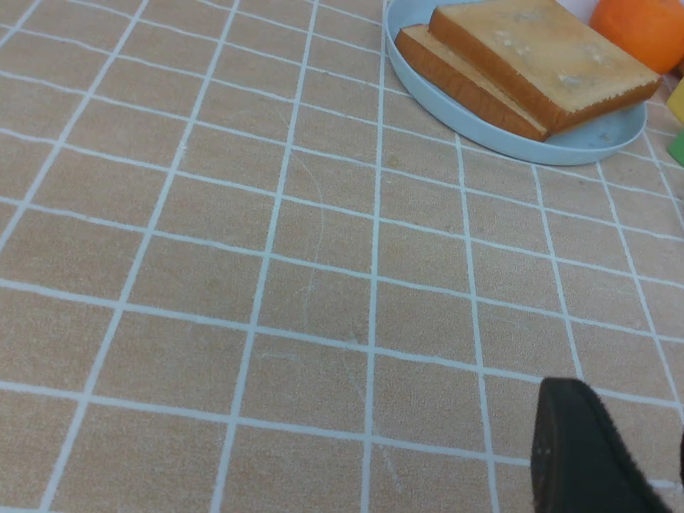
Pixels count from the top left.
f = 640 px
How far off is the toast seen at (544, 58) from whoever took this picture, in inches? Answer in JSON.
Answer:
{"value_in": 15.5}
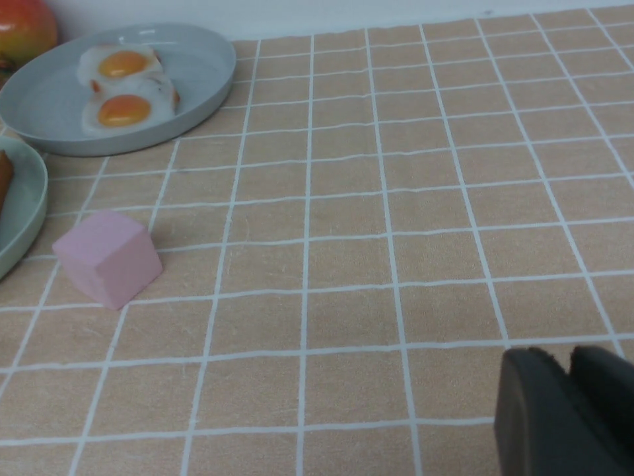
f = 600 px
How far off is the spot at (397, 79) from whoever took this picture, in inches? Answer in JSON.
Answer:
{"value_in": 18.8}
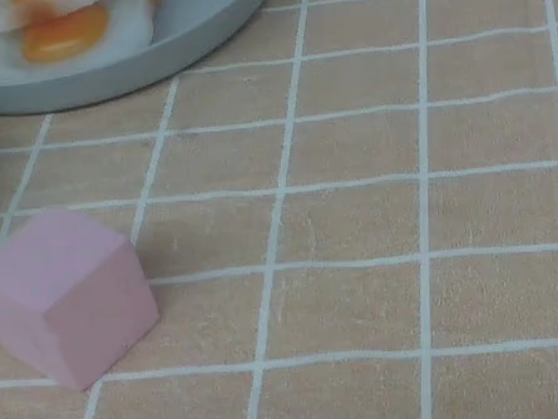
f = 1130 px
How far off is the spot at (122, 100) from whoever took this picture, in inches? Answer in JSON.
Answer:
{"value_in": 17.7}
